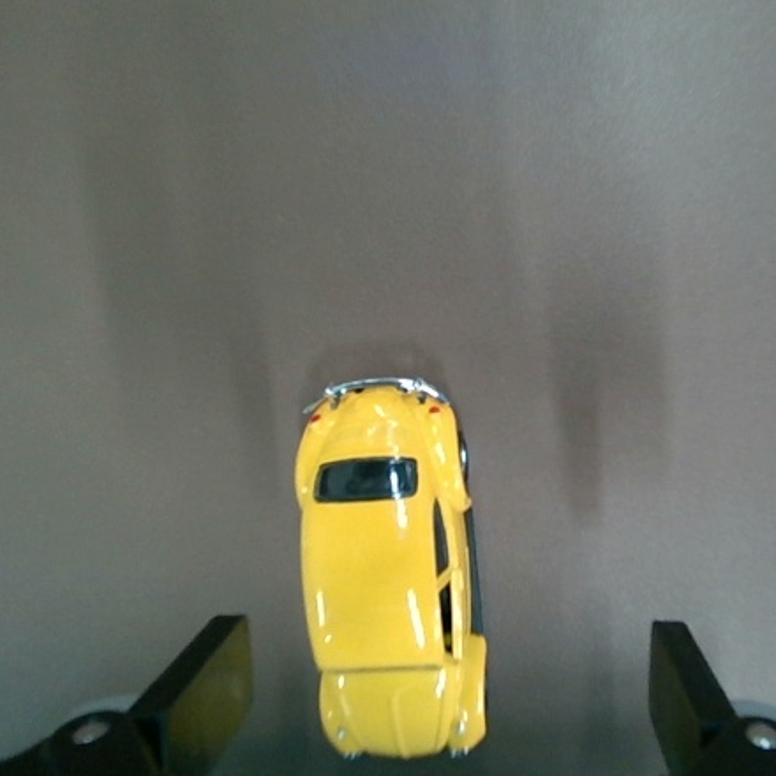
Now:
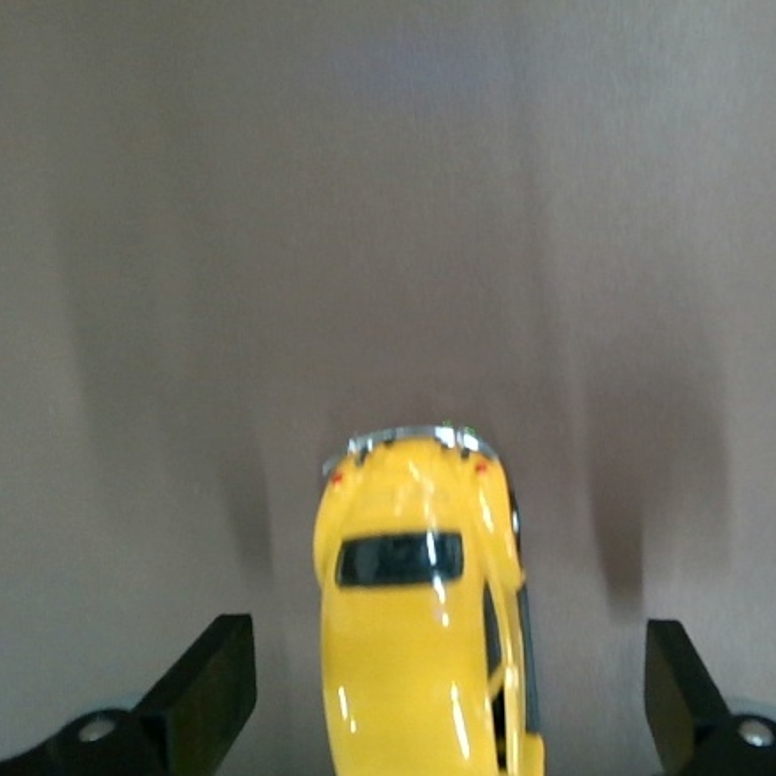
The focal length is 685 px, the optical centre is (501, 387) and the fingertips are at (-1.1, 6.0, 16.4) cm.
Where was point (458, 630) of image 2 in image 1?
[412, 536]
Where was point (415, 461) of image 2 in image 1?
[380, 404]
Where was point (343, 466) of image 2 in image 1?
[320, 409]
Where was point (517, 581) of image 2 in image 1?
[464, 502]
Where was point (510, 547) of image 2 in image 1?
[458, 475]
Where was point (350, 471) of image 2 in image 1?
[326, 412]
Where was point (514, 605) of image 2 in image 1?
[460, 521]
